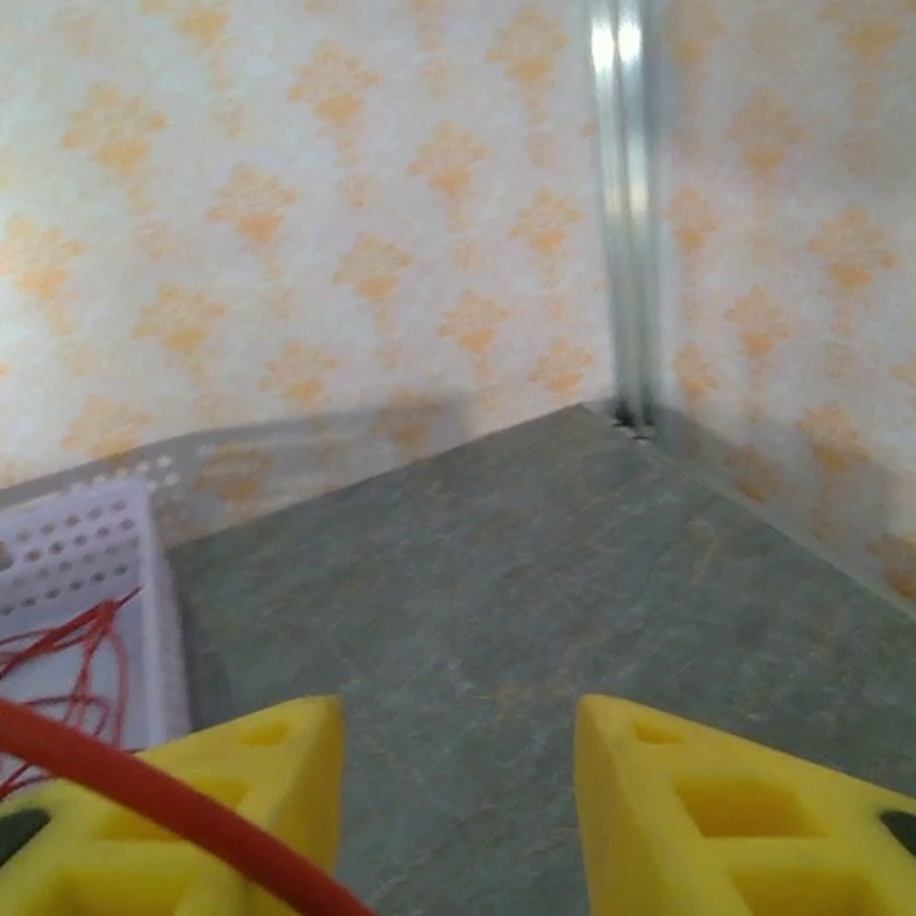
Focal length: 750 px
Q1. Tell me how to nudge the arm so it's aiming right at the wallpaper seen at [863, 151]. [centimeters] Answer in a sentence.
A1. The planar move that aligns the end effector with the wallpaper seen at [863, 151] is 21.5 cm right and 4.4 cm up.

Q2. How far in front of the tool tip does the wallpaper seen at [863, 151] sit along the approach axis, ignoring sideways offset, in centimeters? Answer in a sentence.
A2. To be level with the wallpaper seen at [863, 151], the gripper must still advance 35.5 cm.

